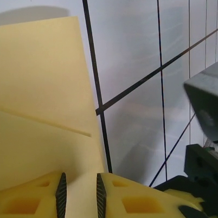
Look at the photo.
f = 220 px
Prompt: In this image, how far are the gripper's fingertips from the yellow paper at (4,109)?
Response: 0.046 m

